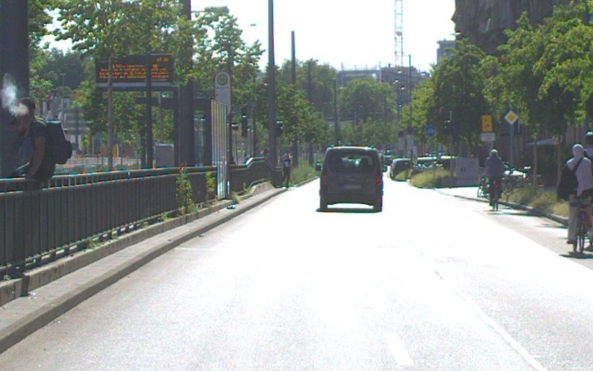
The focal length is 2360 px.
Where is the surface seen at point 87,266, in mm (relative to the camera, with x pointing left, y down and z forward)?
(2408, 925, 27184)

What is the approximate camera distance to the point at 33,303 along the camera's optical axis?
73.0 feet

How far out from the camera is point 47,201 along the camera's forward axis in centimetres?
2450

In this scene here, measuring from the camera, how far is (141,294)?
2553 cm

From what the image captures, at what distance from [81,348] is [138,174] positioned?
16.5m

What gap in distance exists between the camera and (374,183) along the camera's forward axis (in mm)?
65463

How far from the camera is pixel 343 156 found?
65.5 metres

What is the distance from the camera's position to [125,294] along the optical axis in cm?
2546

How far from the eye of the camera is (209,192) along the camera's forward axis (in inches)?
1972

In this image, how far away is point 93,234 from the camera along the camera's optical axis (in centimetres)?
2892

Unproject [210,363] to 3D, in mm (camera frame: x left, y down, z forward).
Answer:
(635, 1312, 17515)

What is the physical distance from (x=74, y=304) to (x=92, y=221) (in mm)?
6648

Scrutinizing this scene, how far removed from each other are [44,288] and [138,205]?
11.8 meters

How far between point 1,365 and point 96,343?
8.74 feet

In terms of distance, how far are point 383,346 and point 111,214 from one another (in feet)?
40.9

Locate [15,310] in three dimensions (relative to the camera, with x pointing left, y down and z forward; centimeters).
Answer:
(250, 111, 2102)

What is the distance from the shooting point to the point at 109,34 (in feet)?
137
